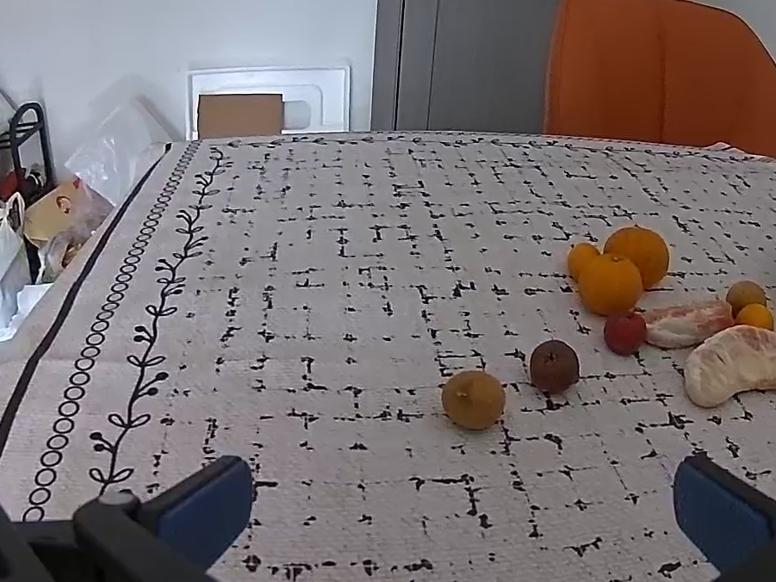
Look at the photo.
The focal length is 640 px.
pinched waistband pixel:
not in the image
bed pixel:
not in the image
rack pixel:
x=48, y=147
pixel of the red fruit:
x=624, y=332
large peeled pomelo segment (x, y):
x=747, y=367
